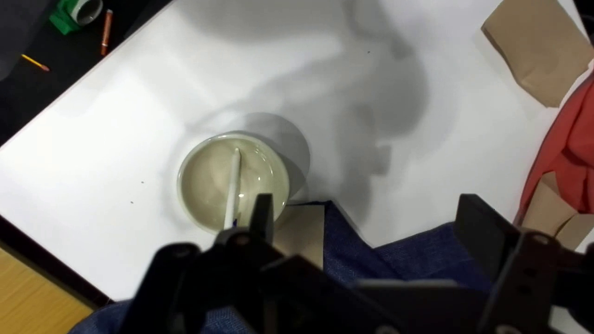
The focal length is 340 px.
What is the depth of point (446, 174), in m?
0.516
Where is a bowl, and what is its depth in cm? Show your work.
Position in the image: (205, 170)
Edge pixels: (177, 192), (285, 169)
Apparent size = √((285 - 177)² + (192 - 169)²) = 110 px
Physical size ≈ 12.3 cm
Distance = focal length · physical size / apparent size = 340 · 12.3 / 110 = 38.0 cm
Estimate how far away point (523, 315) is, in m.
0.074
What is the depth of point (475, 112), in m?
0.493
